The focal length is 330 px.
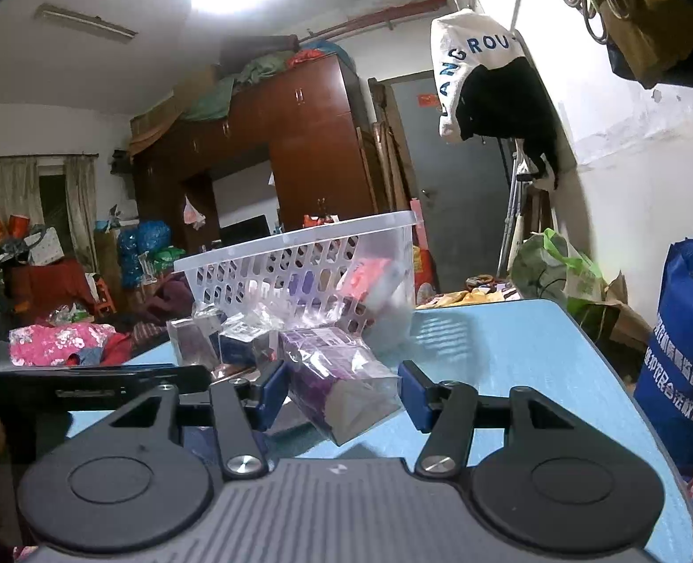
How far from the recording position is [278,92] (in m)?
2.474

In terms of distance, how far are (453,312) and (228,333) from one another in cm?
27.6

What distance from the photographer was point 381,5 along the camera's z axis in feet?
7.854

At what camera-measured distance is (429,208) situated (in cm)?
263.6

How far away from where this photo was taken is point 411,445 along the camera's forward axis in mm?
172

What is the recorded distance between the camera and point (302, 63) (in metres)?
2.354

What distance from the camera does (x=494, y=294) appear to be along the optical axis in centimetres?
111.2

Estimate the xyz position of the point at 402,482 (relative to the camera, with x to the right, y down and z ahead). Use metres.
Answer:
(0.011, 0.037, 0.053)

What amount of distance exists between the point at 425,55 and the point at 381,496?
11.039 ft

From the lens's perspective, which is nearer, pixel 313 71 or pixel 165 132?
pixel 313 71

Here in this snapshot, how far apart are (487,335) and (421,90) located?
2745mm

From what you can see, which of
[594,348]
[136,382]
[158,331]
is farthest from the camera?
[158,331]

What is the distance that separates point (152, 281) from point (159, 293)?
2032mm

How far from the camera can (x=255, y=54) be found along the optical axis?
2516 millimetres

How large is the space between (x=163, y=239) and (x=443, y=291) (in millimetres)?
2752

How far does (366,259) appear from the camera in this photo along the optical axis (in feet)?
0.978

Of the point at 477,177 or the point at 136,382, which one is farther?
the point at 477,177

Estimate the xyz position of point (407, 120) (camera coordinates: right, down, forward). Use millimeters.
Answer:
(515, -1358, 2514)

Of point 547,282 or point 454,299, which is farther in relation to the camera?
point 454,299

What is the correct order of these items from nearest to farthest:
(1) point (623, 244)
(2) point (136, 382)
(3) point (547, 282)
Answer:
(2) point (136, 382), (1) point (623, 244), (3) point (547, 282)

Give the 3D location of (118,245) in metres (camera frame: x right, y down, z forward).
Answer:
(-2.497, -0.406, 2.981)

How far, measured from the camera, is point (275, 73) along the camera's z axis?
2.450 m

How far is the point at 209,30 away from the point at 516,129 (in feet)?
10.231
